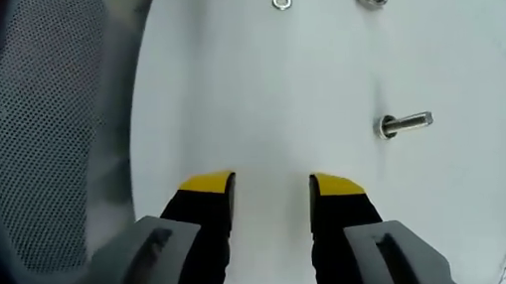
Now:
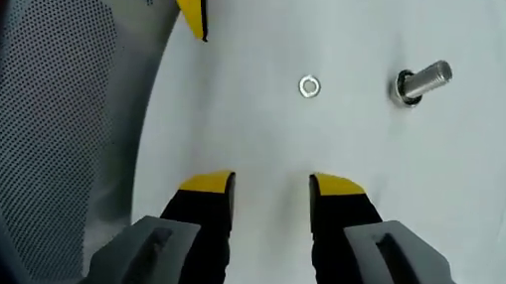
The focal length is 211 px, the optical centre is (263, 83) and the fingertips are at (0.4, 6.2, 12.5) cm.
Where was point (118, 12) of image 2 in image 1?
out of view
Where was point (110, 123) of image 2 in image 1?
[103, 104]
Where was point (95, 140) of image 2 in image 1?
[89, 125]
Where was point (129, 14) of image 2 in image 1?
out of view
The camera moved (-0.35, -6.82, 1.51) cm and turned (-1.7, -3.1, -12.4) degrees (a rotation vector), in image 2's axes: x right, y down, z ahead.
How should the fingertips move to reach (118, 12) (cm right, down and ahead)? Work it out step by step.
In image 1: out of view, so can't triangulate
Depth ≈ 16.4 cm
Right of the camera ≈ -14.3 cm
Down from the camera ≈ -7.0 cm
From the fingertips = (right, down, depth) - fingertips = (-14.3, -7.0, 16.4) - (0.4, 6.2, 12.5) = (-14.7, -13.2, 3.9) cm
If I closed now, would that point be between the fingertips? no
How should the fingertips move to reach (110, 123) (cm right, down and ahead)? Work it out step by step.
In image 1: (103, 104)
Lens distortion: too large to triangulate
Depth ≈ 17.3 cm
Right of the camera ≈ -15.8 cm
Down from the camera ≈ 4.2 cm
From the fingertips = (right, down, depth) - fingertips = (-15.8, 4.2, 17.3) - (0.4, 6.2, 12.5) = (-16.2, -2.0, 4.8) cm
If I closed now, would that point be between the fingertips? no
